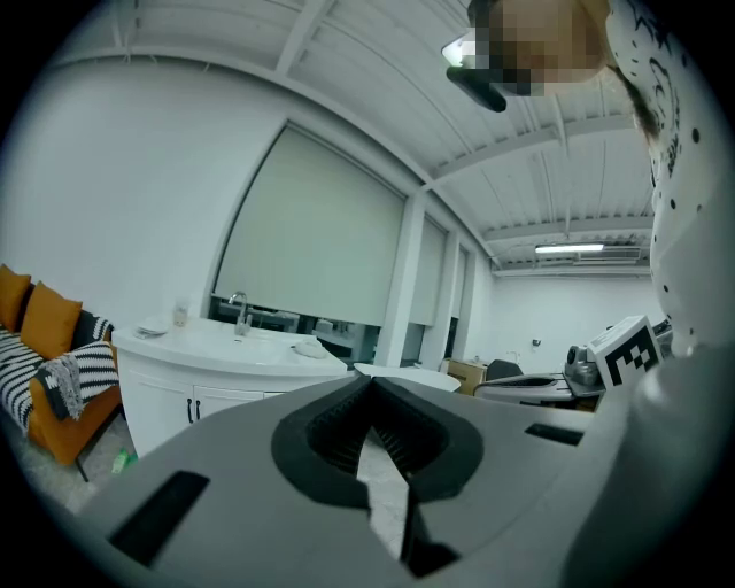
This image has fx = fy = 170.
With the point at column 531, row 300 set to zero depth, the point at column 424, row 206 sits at -4.1ft.
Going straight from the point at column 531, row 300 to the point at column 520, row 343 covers 3.5ft.
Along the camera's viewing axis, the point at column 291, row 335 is 3.7ft out.
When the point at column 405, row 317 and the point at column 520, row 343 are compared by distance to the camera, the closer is the point at column 405, row 317.
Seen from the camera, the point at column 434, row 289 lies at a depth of 8.4ft.
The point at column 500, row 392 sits 0.4ft from the camera.
